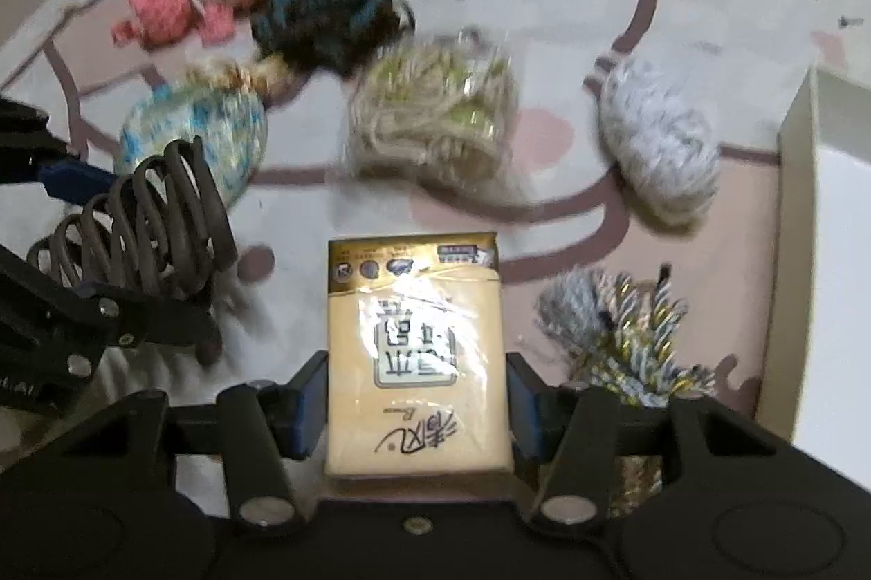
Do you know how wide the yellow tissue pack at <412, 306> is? 1.7 inches.
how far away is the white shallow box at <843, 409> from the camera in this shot 6.2 inches.
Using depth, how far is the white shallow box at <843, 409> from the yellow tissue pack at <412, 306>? 7.6 inches.
